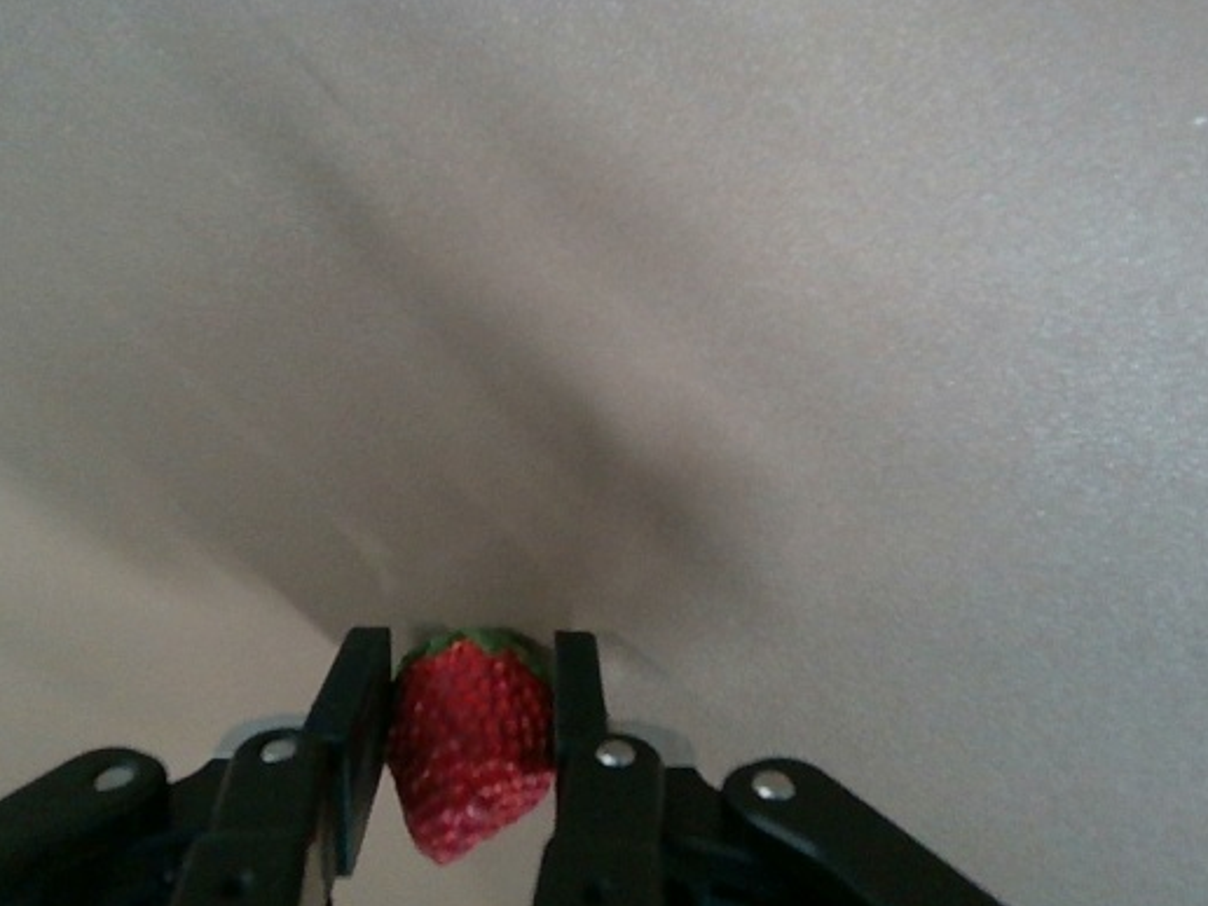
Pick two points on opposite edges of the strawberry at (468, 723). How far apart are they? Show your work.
True size: about 3.4 cm
Opposite edges: (465, 631), (473, 846)
Size in the image = sqrt((473 - 465)^2 + (846 - 631)^2) = 215 px
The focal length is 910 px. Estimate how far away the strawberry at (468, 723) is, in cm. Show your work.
Depth = focal length * true size / size in the image = 910 * 3.4 / 215 = 14.4 cm
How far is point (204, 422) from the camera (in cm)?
16.5
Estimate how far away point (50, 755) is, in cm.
19.5
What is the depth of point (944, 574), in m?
0.143
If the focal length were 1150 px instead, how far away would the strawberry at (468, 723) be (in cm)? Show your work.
Depth = focal length * true size / size in the image = 1150 * 3.4 / 215 = 18.2 cm
